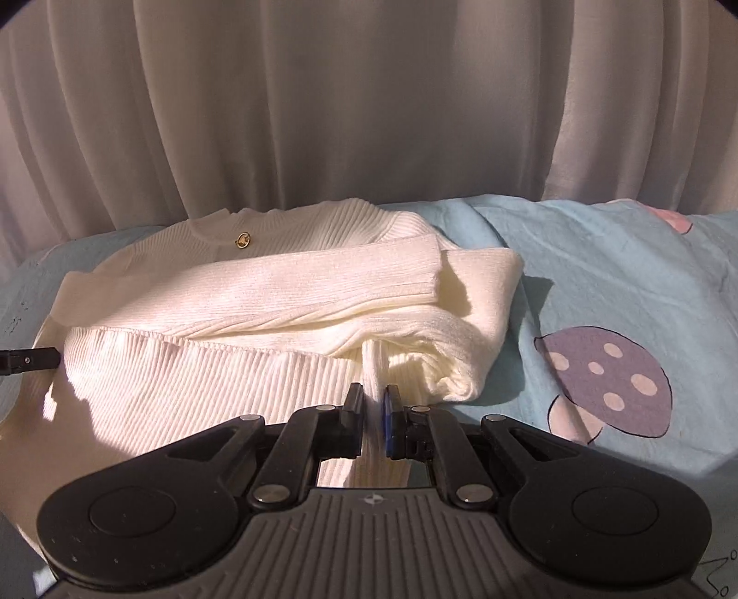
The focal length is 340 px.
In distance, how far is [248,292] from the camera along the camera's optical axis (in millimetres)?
226

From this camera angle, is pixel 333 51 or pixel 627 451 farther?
pixel 333 51

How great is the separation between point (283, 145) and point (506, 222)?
285mm

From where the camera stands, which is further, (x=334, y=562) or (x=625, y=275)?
(x=625, y=275)

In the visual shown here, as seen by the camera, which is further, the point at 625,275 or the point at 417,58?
the point at 417,58

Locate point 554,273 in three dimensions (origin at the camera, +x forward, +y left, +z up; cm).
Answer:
(23.5, -13.6, 2.8)

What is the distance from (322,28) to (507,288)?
1.095 ft

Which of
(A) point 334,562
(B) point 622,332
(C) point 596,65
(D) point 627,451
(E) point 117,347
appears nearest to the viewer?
(A) point 334,562

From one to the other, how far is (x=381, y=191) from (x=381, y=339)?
1.026 feet

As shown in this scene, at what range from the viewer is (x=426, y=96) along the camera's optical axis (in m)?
0.34

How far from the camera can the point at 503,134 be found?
355 millimetres

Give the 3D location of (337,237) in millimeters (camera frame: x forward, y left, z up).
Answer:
(278, 31, 60)

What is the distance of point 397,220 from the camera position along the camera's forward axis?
28.6cm

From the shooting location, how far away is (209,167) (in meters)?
0.40

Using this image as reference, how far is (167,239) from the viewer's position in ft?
1.08

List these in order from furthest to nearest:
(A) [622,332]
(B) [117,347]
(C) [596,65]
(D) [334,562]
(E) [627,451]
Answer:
(C) [596,65]
(B) [117,347]
(A) [622,332]
(E) [627,451]
(D) [334,562]

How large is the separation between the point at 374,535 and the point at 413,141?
0.41 metres

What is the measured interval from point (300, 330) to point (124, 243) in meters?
0.37

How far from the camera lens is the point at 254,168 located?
1.361 ft

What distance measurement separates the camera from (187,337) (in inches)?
8.21

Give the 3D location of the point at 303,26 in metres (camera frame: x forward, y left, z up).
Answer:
(0.274, 0.078, 0.310)

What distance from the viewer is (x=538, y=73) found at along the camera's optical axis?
0.946ft

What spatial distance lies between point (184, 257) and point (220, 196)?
6.79 inches
